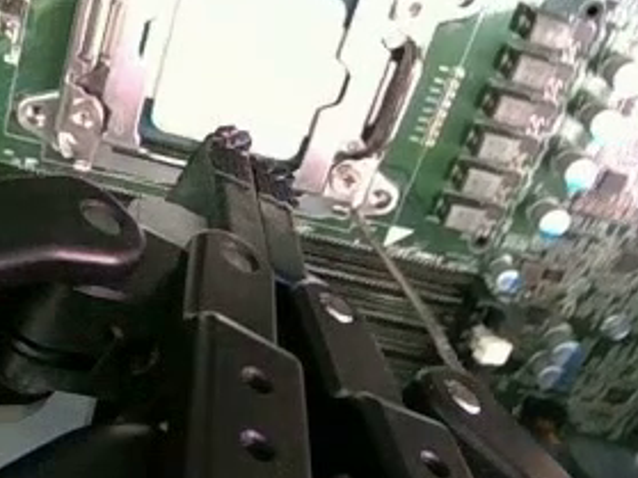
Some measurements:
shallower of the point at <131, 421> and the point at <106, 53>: The point at <131, 421>
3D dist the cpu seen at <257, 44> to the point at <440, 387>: 0.119 meters
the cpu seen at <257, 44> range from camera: 0.216 meters
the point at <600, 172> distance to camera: 0.256 meters
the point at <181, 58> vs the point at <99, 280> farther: The point at <181, 58>
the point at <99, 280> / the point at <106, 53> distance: 0.123 meters
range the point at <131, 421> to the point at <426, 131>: 0.168 meters
